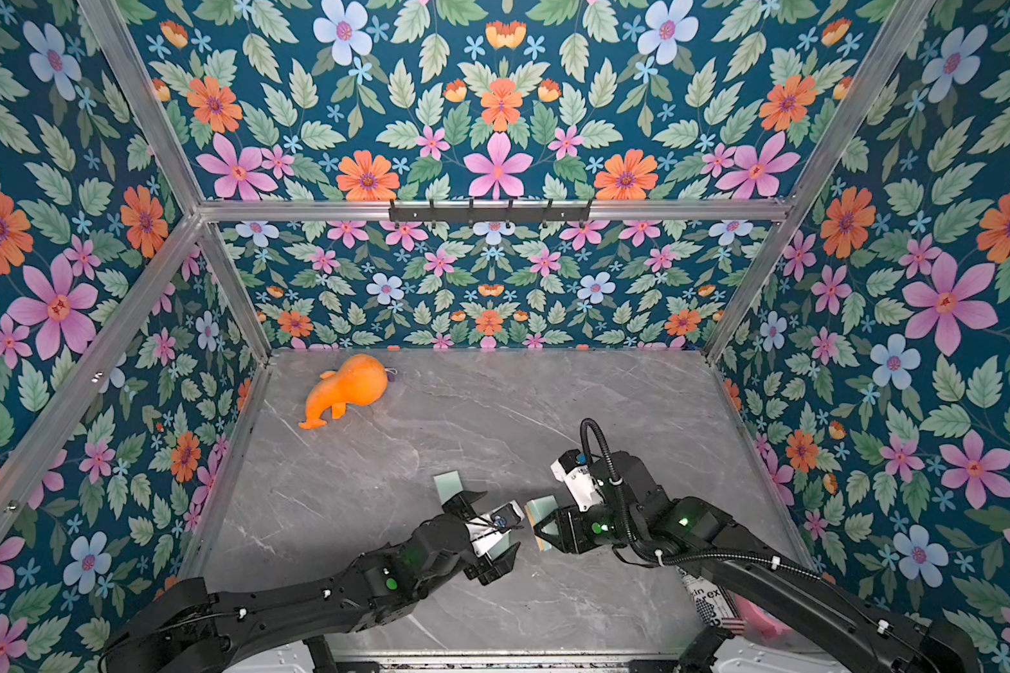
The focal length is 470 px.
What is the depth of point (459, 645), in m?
0.798
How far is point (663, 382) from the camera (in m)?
1.159
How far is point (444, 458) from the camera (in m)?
1.030
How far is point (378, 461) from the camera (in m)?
1.028
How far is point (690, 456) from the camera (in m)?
1.035
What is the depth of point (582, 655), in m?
0.794
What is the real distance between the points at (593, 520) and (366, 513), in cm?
47.4
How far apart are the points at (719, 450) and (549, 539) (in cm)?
53.9
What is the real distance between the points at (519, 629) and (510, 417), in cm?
45.4
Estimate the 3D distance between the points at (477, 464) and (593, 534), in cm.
38.6
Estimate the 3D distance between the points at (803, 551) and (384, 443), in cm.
89.3
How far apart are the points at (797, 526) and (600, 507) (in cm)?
58.6
